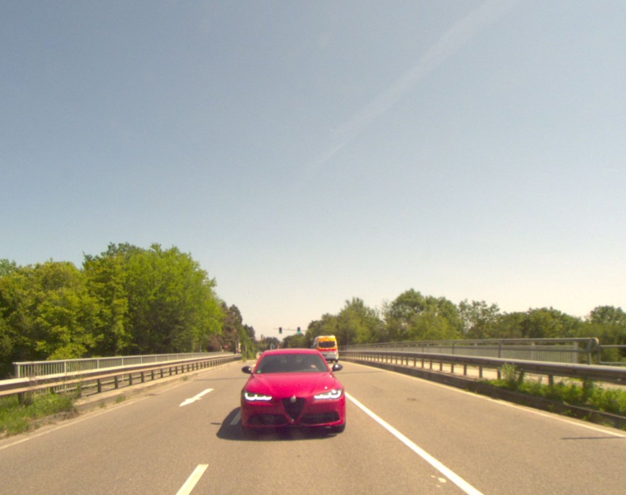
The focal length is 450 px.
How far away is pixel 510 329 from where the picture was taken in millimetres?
68651

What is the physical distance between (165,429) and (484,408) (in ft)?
24.4

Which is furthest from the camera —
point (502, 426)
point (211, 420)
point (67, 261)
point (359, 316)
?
point (359, 316)

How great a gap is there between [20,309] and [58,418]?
39413mm

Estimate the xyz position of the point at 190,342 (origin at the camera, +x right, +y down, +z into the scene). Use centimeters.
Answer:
(-1566, 1183, 5523)

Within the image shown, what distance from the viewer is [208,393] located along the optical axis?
15112 mm

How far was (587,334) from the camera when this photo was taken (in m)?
71.6

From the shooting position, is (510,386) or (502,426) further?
(510,386)

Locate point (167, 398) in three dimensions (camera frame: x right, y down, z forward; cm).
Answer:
(-483, 490, 1397)

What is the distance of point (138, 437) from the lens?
772 centimetres

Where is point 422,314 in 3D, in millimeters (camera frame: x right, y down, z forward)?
(13496, 8532, 57419)

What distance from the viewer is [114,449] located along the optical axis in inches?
268

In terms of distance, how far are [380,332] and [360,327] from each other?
360 cm

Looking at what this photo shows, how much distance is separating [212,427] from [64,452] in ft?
9.36

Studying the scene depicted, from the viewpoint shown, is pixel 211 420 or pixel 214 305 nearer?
pixel 211 420

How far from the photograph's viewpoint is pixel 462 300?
6831 centimetres

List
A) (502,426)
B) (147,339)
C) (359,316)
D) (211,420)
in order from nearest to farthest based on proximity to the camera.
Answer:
1. (502,426)
2. (211,420)
3. (147,339)
4. (359,316)

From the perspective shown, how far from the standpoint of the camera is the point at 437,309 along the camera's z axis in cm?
6106

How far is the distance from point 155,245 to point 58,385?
182ft

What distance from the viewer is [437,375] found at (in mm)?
17218

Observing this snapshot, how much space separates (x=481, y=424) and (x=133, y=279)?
47075 millimetres

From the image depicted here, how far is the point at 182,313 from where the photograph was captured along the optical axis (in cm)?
5682
